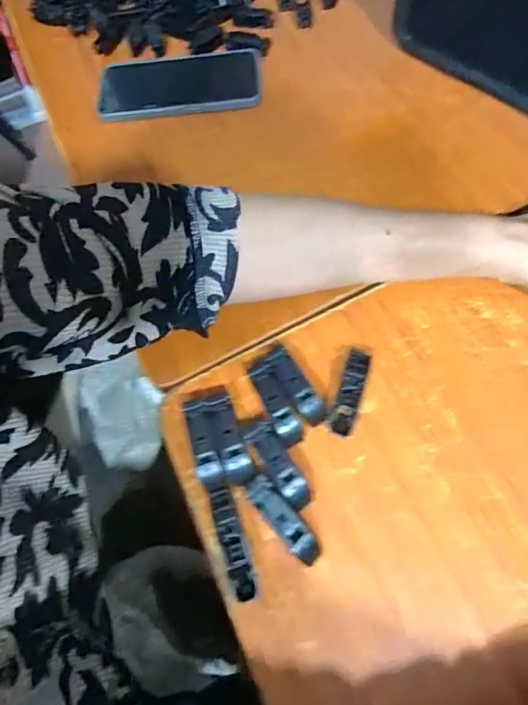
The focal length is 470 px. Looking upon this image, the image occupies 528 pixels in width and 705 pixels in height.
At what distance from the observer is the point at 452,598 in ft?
0.98

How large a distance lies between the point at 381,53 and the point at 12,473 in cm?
48.2

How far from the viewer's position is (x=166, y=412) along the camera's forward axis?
334mm

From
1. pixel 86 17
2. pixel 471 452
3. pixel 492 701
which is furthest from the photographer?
pixel 86 17

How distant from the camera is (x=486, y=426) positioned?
32.3cm

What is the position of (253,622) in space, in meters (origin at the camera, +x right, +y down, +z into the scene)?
(-0.007, 0.142, 0.301)

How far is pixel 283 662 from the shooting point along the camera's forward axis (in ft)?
0.97

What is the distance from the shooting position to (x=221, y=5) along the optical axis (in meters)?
0.46

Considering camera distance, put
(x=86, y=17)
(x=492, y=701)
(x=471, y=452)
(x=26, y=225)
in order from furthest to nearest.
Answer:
1. (x=86, y=17)
2. (x=471, y=452)
3. (x=492, y=701)
4. (x=26, y=225)

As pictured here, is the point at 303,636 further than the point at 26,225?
Yes

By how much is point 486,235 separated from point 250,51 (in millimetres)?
311

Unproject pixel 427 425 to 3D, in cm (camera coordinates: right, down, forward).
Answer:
(10.5, 4.1, 32.5)

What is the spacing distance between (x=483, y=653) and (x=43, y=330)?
0.922 ft

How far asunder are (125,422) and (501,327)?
0.34m

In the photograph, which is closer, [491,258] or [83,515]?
[491,258]

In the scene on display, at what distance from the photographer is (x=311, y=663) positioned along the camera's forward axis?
0.970ft

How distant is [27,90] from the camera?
46.52 inches

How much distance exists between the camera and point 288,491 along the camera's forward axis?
12.09 inches

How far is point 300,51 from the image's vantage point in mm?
451

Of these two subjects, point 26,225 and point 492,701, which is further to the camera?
point 492,701

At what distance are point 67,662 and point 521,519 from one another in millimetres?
267

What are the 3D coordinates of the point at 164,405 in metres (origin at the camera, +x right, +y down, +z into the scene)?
(-0.068, 0.031, 0.335)

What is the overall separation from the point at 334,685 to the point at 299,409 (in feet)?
0.46
